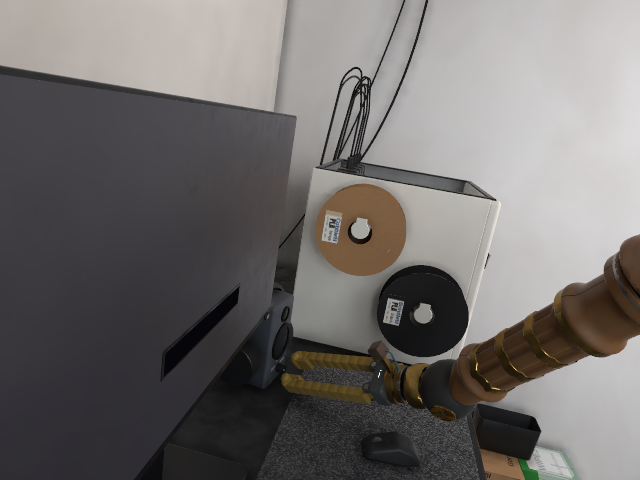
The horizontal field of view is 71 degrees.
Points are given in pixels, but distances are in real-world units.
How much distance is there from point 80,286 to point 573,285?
0.51 meters

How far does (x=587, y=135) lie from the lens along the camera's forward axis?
1408mm

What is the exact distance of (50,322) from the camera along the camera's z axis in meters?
0.27

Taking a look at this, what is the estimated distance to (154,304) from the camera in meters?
0.39

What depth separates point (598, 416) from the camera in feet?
5.26

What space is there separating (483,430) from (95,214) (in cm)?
161.7

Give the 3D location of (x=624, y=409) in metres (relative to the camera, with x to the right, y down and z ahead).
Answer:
(1.074, 0.598, 1.581)

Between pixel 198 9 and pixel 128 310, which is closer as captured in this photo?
pixel 128 310

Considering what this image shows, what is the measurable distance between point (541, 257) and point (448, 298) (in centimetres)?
71.7

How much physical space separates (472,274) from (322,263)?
349mm

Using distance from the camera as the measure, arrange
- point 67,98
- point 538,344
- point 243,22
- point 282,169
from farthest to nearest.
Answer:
1. point 243,22
2. point 282,169
3. point 538,344
4. point 67,98

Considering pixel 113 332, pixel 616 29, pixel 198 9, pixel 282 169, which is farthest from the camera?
pixel 616 29

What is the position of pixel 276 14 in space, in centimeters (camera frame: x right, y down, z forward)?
(-13.6, -70.4, 140.0)

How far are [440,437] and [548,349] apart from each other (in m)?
0.41

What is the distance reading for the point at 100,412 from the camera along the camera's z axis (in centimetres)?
33.8

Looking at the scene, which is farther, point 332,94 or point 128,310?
point 332,94

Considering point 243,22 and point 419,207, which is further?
point 243,22

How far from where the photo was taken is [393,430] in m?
0.86

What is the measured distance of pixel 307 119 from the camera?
5.103ft

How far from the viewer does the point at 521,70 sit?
1.40m

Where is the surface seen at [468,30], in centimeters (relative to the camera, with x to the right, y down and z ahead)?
(46.5, -65.5, 140.2)

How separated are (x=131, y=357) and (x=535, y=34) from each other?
1482 millimetres

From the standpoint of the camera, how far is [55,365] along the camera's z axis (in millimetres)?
277
